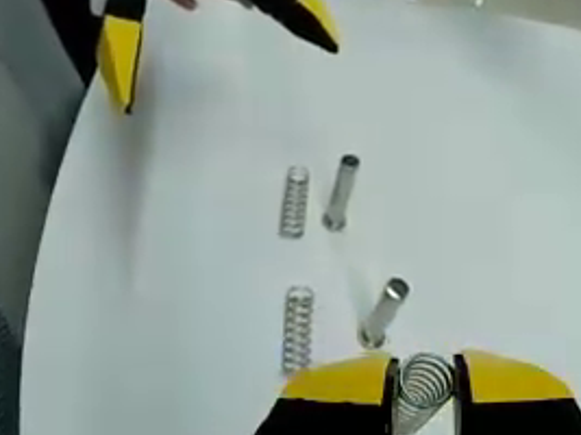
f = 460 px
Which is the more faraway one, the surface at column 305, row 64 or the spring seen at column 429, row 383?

the surface at column 305, row 64

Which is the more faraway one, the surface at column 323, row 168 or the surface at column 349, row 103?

the surface at column 349, row 103

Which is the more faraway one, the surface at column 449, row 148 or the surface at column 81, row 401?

the surface at column 449, row 148

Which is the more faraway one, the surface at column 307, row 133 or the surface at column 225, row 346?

the surface at column 307, row 133

